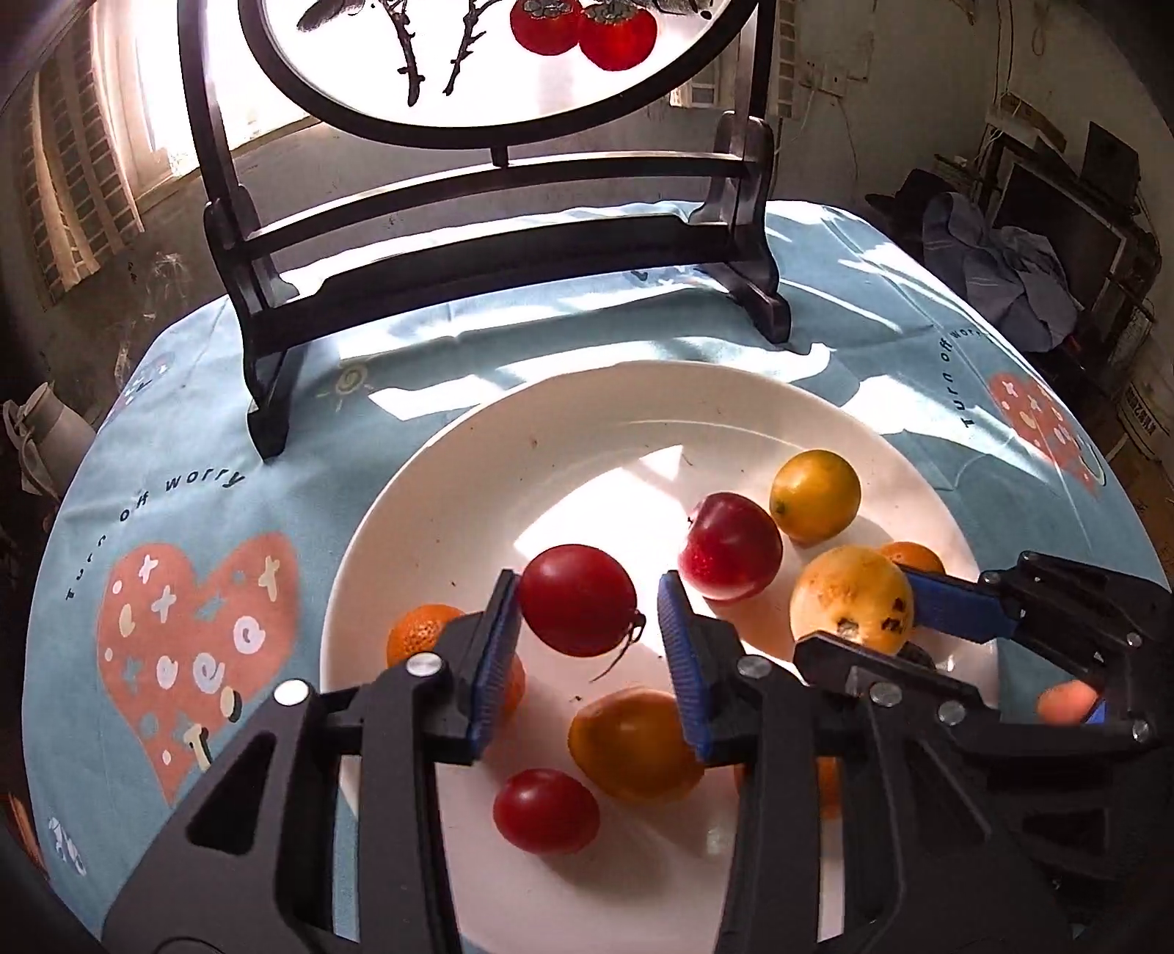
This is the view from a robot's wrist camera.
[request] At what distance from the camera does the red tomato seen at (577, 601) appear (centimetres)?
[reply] 10.3 centimetres
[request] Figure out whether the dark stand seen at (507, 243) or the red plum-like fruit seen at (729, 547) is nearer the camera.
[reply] the red plum-like fruit
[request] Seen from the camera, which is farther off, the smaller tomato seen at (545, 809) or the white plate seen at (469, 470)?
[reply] the white plate
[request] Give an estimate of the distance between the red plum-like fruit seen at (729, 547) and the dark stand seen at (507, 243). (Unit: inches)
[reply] 9.0 inches
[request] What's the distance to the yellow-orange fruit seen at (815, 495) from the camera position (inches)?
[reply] 6.2 inches
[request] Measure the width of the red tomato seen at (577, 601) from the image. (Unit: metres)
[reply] 0.029 metres
